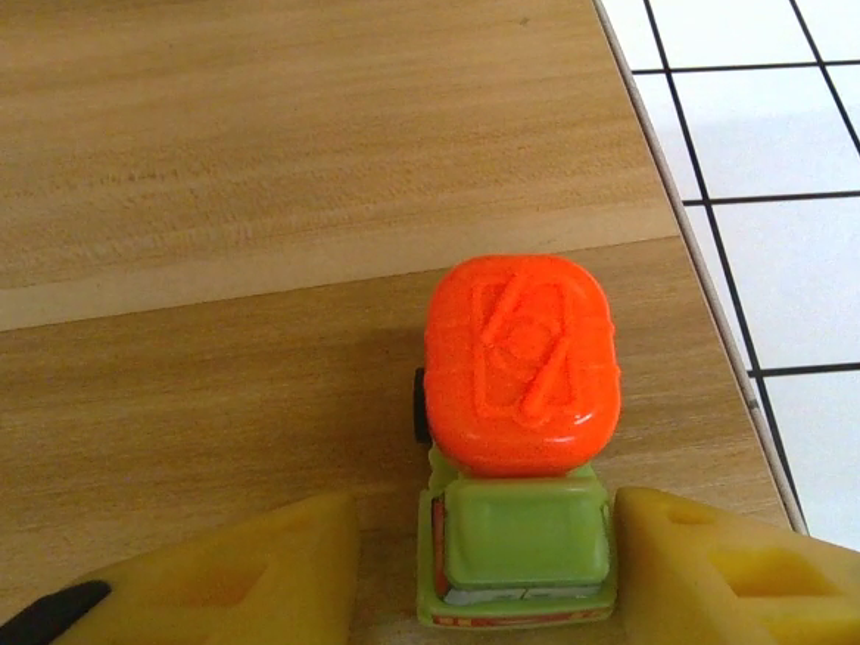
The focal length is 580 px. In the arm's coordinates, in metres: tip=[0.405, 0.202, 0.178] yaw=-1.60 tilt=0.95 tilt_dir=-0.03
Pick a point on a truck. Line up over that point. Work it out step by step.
Truck: at (519, 448)
Spot straight below the gripper: (483, 521)
Offset right in the image ≈ 0.004 m
Offset up in the image ≈ 0.004 m
Image right, in the arm's axes = (cos(yaw), sin(yaw)) = (cos(-1.60), sin(-1.60)) = (-0.029, -1.000)
Image up, in the arm's axes = (-sin(yaw), cos(yaw)) = (1.000, -0.029)
Move = offset right * image right + offset up * image up = 0.004 * (-0.029, -1.000) + 0.004 * (1.000, -0.029) = (0.004, -0.004) m
Target = tip + move = (0.405, 0.202) + (0.004, -0.004) = (0.409, 0.198) m
Length of the move = sqrt(0.004^2 + (-0.004)^2) = 0.006 m
Lined up before moving (within 0.02 m)? 0.006 < 0.02, so yes
